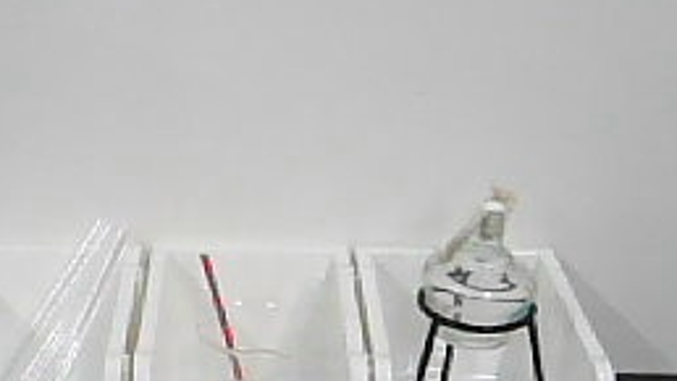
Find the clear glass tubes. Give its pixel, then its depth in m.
(61, 342), 0.996 m
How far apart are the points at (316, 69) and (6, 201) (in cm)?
25.7
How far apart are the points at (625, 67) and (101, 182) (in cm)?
40.0
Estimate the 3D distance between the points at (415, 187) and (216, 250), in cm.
16.1
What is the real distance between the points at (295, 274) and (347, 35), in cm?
19.0
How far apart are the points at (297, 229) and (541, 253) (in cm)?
19.0
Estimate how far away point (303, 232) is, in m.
1.008
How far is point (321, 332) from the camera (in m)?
1.024
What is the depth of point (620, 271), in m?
1.017
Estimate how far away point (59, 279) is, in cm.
99.9
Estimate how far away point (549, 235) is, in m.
0.999
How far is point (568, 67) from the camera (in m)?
0.947
